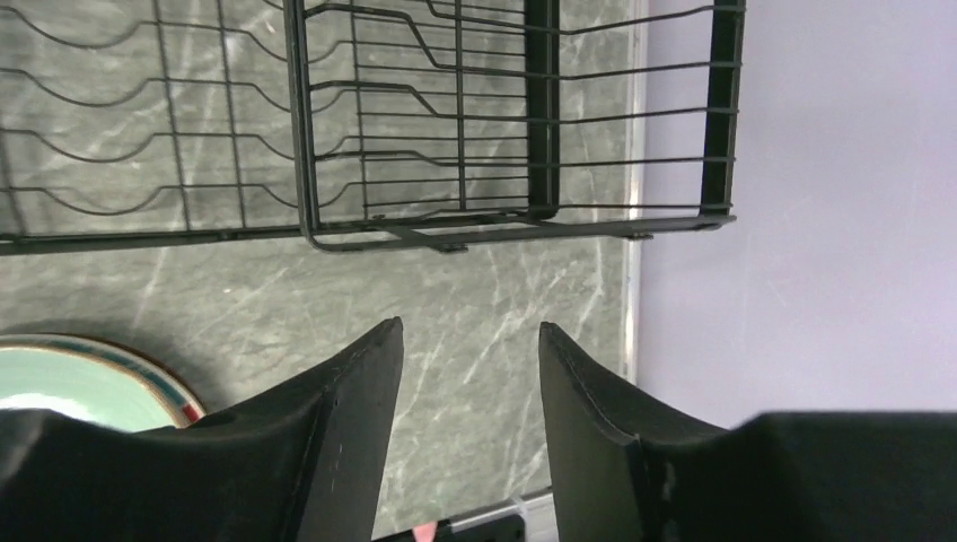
1. How far laterally do the gripper fingers have to travel to be aligned with the dish rack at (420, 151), in cm? Format: JSON Use signs: + is left.
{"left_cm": 5.4}
2. What's the straight-line gap from fingertip to the pale green plate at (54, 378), in cm? Format: JSON
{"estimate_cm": 31.0}
3. Determine the axial distance between the fingertips and the dish rack. Give it in cm. Format: JSON
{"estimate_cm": 27.1}
